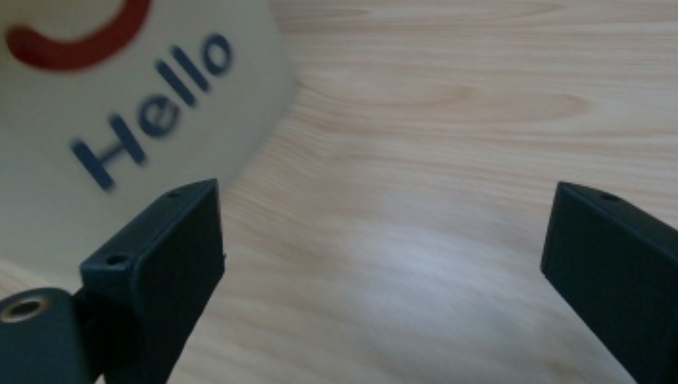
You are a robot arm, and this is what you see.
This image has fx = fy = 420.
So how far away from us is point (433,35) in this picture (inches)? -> Point (433,35) sits about 8.0 in away.
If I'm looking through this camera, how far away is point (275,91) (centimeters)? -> 19.3 cm from the camera.
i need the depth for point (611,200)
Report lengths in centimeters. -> Around 8.2 cm.
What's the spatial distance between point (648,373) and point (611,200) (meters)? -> Best guess: 0.031 m.
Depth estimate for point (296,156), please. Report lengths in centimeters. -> The camera is 18.1 cm from point (296,156).
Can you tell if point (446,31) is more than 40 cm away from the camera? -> no
